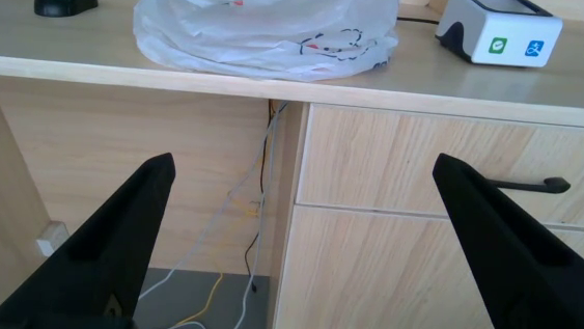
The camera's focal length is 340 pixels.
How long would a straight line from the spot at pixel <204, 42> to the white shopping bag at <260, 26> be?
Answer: Straight-line distance, the spot at pixel <204, 42> to the white shopping bag at <260, 26>: 1.8 inches.
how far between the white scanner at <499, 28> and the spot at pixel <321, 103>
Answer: Taking depth into account, the white scanner at <499, 28> and the spot at pixel <321, 103> are 9.3 inches apart.
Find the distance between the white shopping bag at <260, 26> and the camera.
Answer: Judging by eye, the white shopping bag at <260, 26> is 10.6 inches from the camera.
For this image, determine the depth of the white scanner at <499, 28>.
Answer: In this image, the depth of the white scanner at <499, 28> is roughly 15.2 inches.
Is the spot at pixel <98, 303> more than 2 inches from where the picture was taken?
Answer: yep
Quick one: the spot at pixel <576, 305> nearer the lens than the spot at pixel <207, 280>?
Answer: yep
